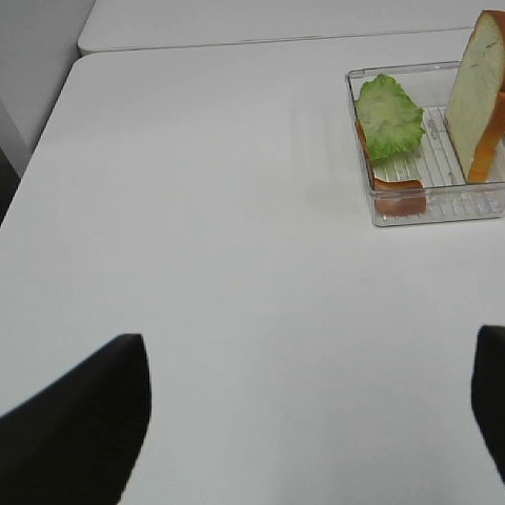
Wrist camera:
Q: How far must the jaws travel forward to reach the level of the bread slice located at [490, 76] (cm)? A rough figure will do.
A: about 36 centimeters
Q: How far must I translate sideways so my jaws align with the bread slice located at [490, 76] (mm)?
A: 163 millimeters right
